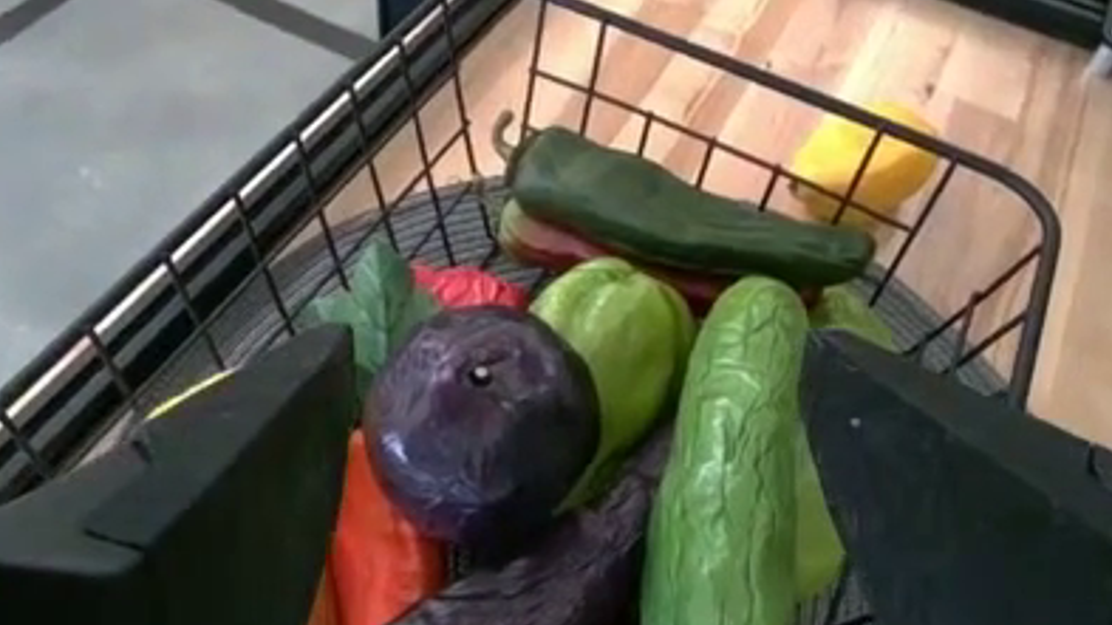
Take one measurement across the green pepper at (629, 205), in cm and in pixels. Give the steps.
Physical span ≈ 12.6 cm
Opposite edges: (507, 163), (849, 282)
Span in the image = √((849 − 507)² + (282 − 163)²) = 362 px
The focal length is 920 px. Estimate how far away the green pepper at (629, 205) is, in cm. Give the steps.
Depth = focal length × physical span / span in the image = 920 × 12.6 / 362 = 32.0 cm
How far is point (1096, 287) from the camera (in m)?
0.42
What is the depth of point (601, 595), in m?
0.24
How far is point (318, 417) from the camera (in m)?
0.09
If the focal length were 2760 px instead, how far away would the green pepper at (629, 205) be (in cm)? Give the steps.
Depth = focal length × physical span / span in the image = 2760 × 12.6 / 362 = 96.1 cm
